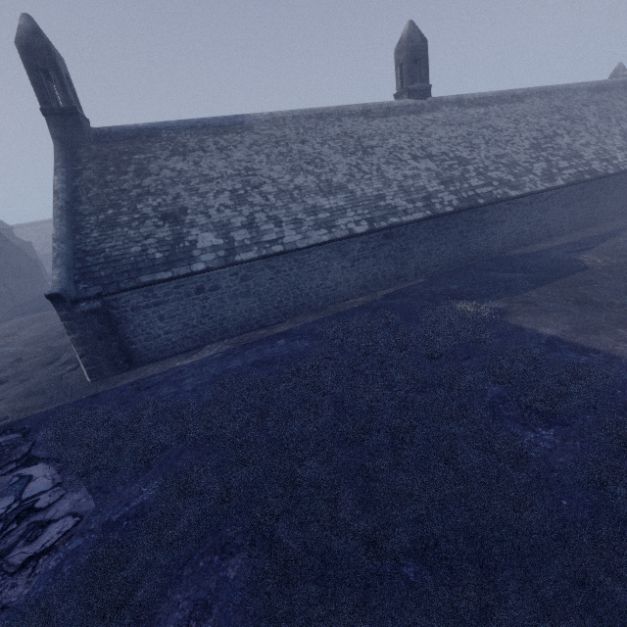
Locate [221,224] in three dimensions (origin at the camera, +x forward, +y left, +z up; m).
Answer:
(12.50, 3.65, 3.54)

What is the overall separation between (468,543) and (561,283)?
38.1 ft

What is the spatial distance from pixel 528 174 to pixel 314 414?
60.3 ft

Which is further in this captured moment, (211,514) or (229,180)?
(229,180)

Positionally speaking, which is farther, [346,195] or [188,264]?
[346,195]

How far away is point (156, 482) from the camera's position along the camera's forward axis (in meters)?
6.18

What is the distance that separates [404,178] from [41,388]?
1742 cm

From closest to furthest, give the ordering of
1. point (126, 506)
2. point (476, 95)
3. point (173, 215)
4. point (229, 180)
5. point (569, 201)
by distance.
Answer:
point (126, 506) → point (173, 215) → point (229, 180) → point (569, 201) → point (476, 95)

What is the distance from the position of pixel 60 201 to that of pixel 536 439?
53.0 feet

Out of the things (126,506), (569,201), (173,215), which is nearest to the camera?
(126,506)

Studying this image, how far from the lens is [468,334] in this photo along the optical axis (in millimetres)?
8867

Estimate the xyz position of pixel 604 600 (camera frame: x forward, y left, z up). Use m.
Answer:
(3.26, -3.03, -2.98)

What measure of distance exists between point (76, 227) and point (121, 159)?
4051 mm

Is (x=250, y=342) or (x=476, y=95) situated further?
(x=476, y=95)

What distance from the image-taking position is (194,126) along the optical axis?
15359 millimetres

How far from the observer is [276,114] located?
16.8 metres

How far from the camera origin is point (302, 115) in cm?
1719

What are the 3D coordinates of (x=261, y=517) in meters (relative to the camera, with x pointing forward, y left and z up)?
(4.88, 0.82, -3.18)

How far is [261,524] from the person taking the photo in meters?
4.74

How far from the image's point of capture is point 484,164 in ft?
56.1

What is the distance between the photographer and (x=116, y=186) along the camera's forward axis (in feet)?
41.7

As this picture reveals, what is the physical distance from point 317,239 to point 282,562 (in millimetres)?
10688

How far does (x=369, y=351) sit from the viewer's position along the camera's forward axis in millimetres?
9008
